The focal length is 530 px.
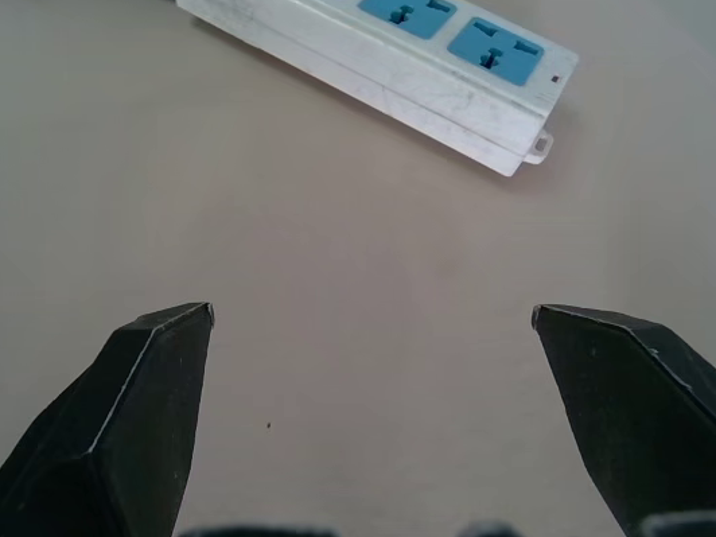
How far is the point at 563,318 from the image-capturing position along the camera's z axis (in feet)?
0.310

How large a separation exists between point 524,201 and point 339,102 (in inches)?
3.81

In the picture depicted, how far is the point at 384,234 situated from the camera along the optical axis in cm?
21.9

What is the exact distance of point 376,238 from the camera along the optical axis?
0.217m

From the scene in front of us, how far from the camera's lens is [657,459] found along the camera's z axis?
71mm

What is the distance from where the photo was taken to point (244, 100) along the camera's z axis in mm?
240

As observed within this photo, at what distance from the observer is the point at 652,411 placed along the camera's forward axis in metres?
0.072

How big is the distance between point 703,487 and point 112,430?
6.9 cm

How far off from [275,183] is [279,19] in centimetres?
7.3

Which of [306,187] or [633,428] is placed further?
[306,187]

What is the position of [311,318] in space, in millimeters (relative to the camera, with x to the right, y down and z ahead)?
(-17, 18, 191)

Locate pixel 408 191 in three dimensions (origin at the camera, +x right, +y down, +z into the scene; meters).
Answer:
(0.022, -0.033, 0.233)

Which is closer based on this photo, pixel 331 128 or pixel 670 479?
pixel 670 479

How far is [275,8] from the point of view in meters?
0.224

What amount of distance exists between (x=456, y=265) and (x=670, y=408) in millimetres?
151

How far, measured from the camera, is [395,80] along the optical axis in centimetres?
22.6

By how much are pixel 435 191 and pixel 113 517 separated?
7.79 inches

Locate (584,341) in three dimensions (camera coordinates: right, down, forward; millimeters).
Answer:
(37, 12, 88)

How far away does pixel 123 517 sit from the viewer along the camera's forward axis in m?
0.060

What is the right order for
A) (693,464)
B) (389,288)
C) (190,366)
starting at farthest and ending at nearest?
(389,288)
(190,366)
(693,464)

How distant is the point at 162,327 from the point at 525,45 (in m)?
0.214

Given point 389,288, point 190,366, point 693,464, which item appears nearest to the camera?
point 693,464

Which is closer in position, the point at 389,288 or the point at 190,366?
the point at 190,366
